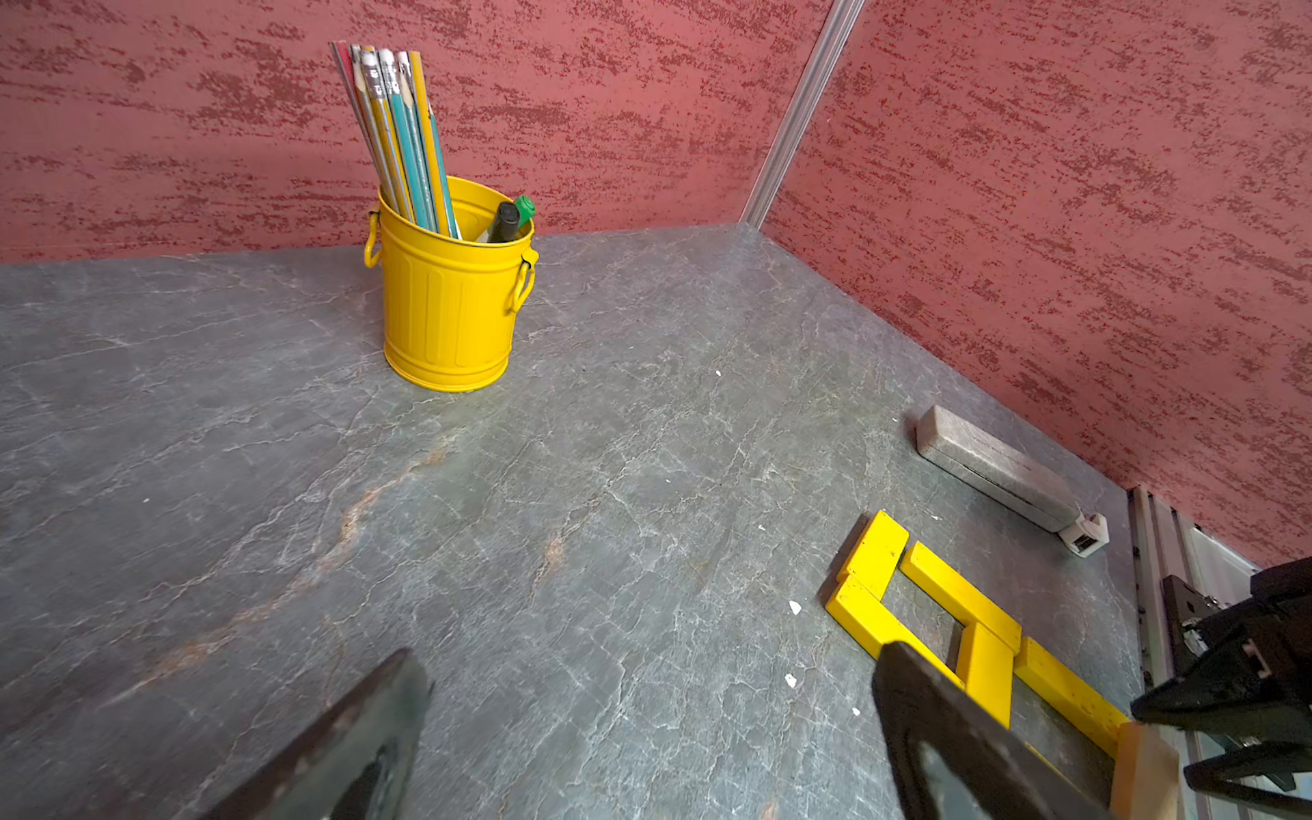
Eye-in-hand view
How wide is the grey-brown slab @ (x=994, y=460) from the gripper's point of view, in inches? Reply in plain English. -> The width of the grey-brown slab @ (x=994, y=460) is 2.5 inches.
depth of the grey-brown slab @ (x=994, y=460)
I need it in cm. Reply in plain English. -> From the viewpoint of this photo, the grey-brown slab @ (x=994, y=460) is 49.4 centimetres away.
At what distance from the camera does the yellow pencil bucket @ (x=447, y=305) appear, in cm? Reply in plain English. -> The yellow pencil bucket @ (x=447, y=305) appears at a camera distance of 30.4 centimetres.
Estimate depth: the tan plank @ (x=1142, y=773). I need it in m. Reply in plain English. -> The tan plank @ (x=1142, y=773) is at a depth of 0.299 metres.
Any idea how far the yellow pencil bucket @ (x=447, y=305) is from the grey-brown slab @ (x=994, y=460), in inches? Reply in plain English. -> The estimated distance from the grey-brown slab @ (x=994, y=460) to the yellow pencil bucket @ (x=447, y=305) is 21.7 inches.
